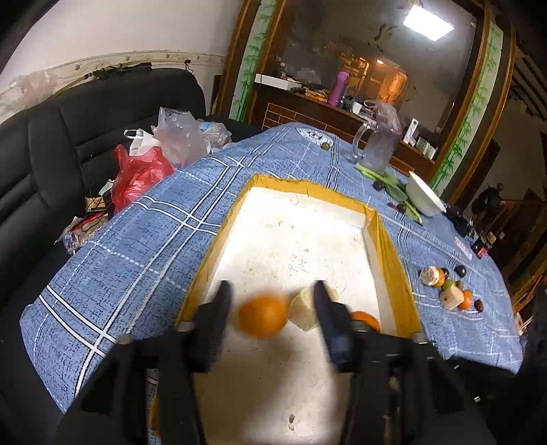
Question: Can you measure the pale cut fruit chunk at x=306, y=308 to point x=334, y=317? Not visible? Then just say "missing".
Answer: about 2.7 in

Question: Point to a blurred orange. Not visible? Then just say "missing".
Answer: x=263, y=316

